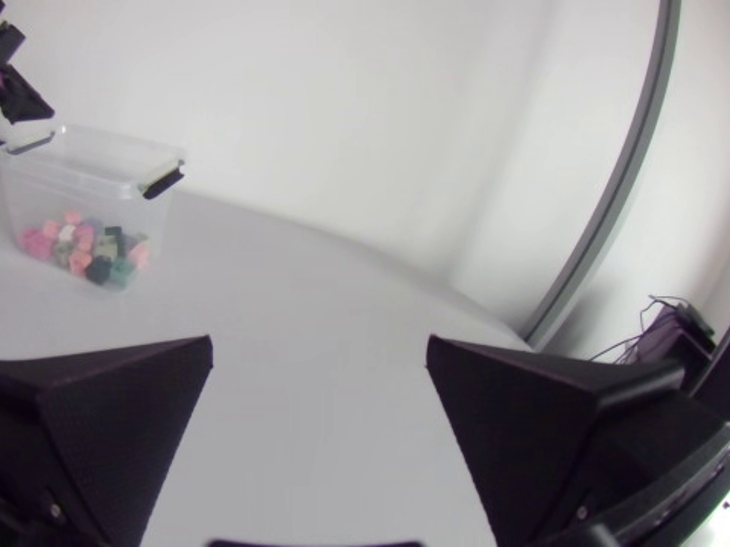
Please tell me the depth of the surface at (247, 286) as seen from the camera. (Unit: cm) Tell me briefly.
Somewhere near 52.6 cm.
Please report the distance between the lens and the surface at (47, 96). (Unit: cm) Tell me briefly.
53.3 cm.
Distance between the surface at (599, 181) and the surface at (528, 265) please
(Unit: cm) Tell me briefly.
I get 31.9 cm.
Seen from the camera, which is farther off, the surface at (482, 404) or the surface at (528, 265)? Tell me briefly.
Probably the surface at (528, 265).
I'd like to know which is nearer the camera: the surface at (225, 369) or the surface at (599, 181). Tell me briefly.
The surface at (225, 369) is the nearer one.
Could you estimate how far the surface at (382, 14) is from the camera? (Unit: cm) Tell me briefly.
55.7 cm from the camera.
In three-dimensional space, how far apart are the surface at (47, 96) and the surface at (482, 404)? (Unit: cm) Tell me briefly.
Roughly 109.8 cm in a straight line.
